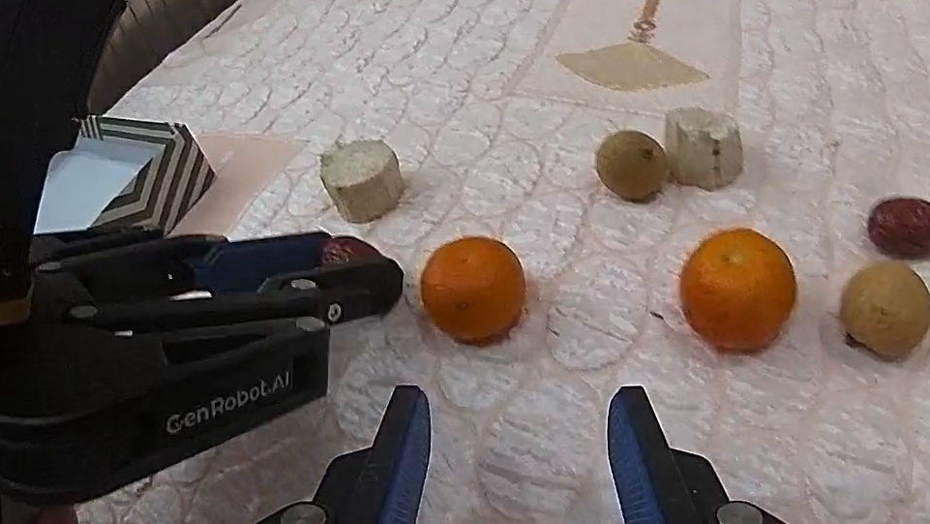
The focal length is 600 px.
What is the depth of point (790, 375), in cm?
15.3
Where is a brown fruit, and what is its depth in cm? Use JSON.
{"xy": [904, 224], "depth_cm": 16.2}
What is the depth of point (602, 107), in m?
0.255
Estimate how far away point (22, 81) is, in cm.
7.2
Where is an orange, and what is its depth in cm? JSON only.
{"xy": [737, 276], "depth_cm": 15.0}
